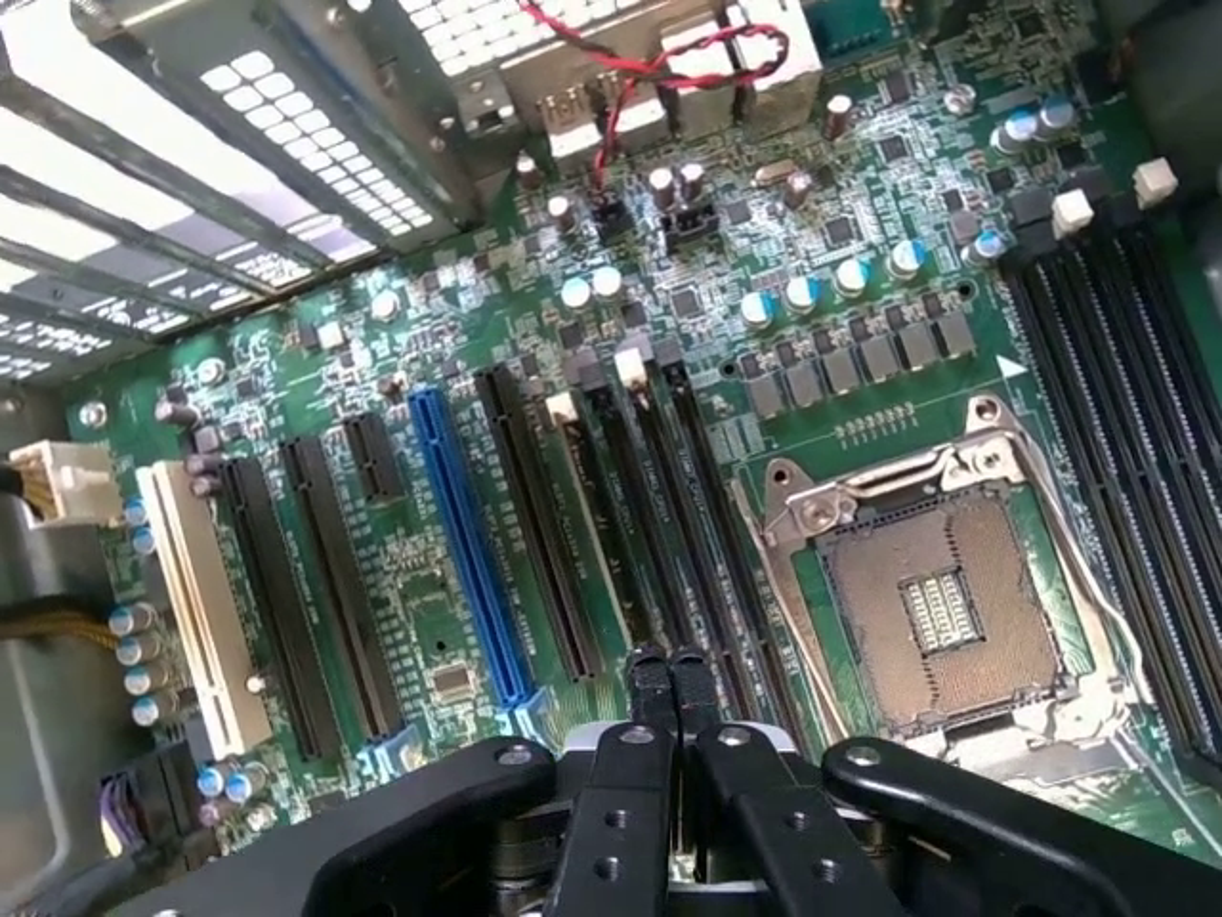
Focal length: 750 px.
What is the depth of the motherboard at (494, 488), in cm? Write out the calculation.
Physical size ≈ 28.8 cm
Edges: (108, 531), (1107, 422)
Size in the image = sqrt((1107 - 108)^2 + (531 - 422)^2) = 1005 px
Distance = focal length * physical size / size in the image = 750 * 28.8 / 1005 = 21.5 cm
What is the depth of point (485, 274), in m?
0.218
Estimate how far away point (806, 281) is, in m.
0.197
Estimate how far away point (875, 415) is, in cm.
20.2
